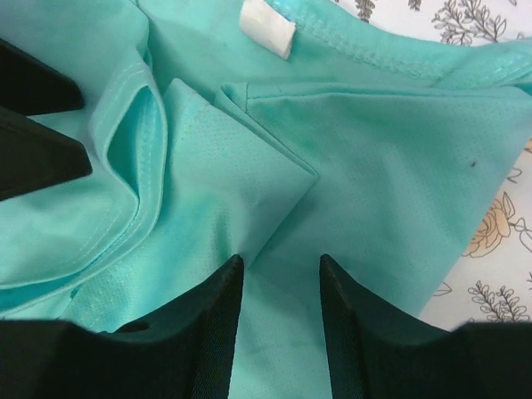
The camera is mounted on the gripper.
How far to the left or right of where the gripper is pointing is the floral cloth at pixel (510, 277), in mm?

right by 90 millimeters

